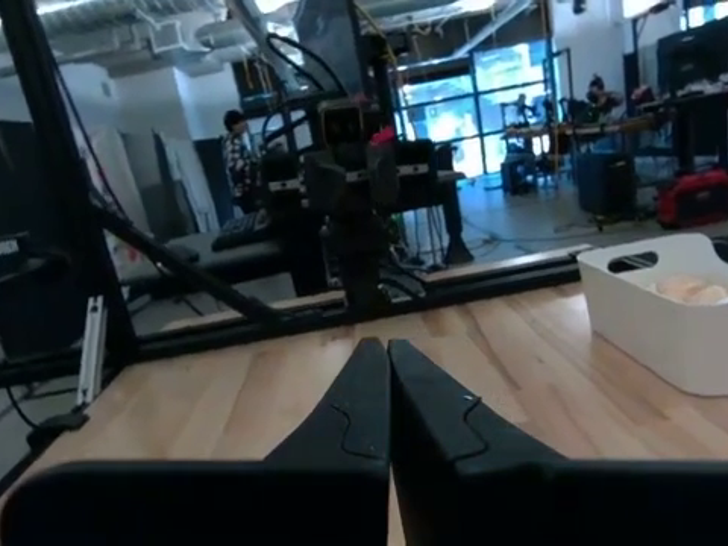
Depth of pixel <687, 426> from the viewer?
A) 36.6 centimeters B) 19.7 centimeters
A
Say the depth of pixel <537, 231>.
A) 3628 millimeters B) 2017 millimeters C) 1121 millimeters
A
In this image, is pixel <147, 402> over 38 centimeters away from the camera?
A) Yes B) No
A
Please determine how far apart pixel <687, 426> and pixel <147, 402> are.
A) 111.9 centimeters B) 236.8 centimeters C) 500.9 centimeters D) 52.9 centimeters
D
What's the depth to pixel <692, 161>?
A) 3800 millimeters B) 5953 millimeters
A
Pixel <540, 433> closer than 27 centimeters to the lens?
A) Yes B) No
B
